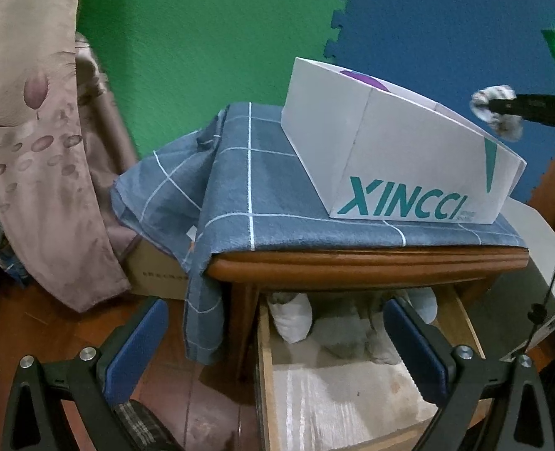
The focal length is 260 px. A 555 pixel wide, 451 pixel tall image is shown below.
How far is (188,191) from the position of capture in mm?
443

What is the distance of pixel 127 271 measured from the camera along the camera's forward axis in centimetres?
53.9

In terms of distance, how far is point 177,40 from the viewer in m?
0.422

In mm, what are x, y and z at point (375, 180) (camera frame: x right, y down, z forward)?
(80, -36, 197)

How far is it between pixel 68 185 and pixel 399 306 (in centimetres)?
55.9

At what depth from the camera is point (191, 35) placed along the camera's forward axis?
41.7 centimetres

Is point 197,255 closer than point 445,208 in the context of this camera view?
Yes

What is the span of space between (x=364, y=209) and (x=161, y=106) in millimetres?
526

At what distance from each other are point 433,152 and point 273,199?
0.479ft

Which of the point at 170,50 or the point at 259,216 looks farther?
the point at 170,50

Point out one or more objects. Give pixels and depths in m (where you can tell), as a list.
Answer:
- underwear (511, 127)
- open wooden drawer (266, 361): 0.257 m
- blue checked cloth (245, 191): 0.220 m
- box (395, 157): 0.184 m
- floral curtain (29, 128)

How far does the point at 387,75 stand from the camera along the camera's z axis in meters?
0.472

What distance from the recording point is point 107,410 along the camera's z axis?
41 mm

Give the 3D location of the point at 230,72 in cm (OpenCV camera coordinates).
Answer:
(-10.2, -33.4, 48.0)

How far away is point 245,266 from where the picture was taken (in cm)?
17.7

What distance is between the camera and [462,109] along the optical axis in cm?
50.1

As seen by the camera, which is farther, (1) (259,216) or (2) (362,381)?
(2) (362,381)

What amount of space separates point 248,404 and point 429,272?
0.484 metres
